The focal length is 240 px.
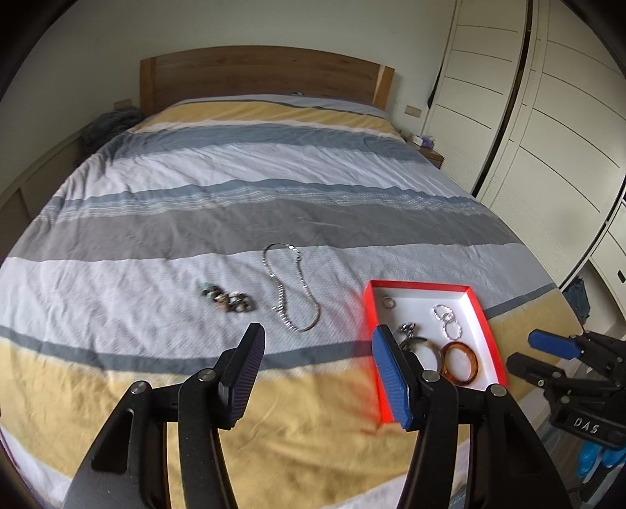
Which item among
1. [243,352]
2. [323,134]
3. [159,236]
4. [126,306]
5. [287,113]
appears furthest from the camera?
[287,113]

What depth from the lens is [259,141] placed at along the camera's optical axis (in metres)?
0.813

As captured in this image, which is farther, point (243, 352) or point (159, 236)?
point (159, 236)

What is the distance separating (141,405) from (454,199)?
913 millimetres

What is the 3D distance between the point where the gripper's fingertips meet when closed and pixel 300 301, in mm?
211

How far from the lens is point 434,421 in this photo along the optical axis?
0.055 metres

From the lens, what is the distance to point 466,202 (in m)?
0.741

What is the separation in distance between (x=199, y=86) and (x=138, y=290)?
1.580m

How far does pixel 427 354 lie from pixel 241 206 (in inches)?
17.39

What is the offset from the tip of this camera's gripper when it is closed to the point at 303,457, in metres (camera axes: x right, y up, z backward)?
(-0.016, -0.164, -0.064)

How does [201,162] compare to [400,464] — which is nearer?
[400,464]

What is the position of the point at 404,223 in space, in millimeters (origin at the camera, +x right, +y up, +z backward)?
(204, 102, -539)

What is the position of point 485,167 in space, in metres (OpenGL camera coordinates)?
(1.171, 0.692, -1.289)

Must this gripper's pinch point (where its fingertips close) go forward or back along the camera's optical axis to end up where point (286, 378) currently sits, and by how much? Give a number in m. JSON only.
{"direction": "forward", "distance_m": 0.129}

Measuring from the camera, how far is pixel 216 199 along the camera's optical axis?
490mm

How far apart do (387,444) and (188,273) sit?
1.189 feet

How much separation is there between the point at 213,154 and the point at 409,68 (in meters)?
1.774

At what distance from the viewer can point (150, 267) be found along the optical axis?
1.085 feet

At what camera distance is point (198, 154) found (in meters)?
0.667

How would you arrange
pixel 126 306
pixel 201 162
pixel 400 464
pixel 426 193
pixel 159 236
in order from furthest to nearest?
pixel 426 193 → pixel 201 162 → pixel 159 236 → pixel 126 306 → pixel 400 464

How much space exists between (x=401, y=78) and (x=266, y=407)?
2.185 meters

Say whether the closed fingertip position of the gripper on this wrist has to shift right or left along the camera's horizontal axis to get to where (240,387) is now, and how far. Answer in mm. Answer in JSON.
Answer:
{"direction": "left", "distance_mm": 28}

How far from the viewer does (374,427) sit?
0.741 feet

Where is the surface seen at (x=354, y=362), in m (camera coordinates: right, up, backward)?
(0.045, -0.119, -0.283)

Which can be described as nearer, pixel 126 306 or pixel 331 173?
pixel 126 306

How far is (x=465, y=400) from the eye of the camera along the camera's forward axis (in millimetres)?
66

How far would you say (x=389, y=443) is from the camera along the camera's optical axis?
21.1 centimetres
